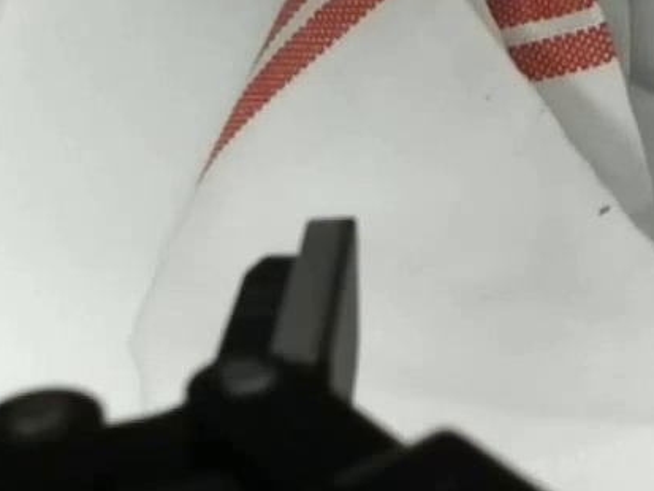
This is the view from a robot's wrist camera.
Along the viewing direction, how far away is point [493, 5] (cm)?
28.0 cm
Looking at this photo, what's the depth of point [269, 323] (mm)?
131 mm
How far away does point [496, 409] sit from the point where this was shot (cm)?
29.0 cm
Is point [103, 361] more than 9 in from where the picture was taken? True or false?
True
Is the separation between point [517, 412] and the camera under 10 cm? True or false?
False
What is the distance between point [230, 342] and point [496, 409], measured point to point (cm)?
17.2 cm
